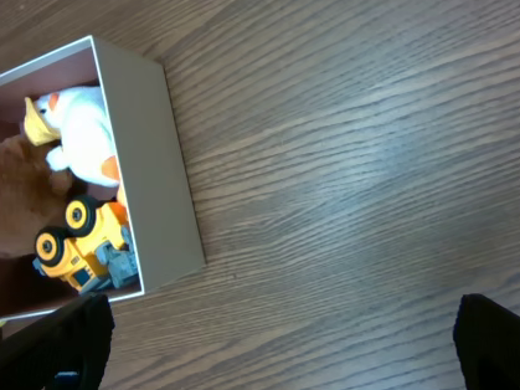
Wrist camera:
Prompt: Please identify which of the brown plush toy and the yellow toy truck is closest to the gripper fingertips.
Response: The yellow toy truck.

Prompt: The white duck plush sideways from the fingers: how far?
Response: 17.7 cm left.

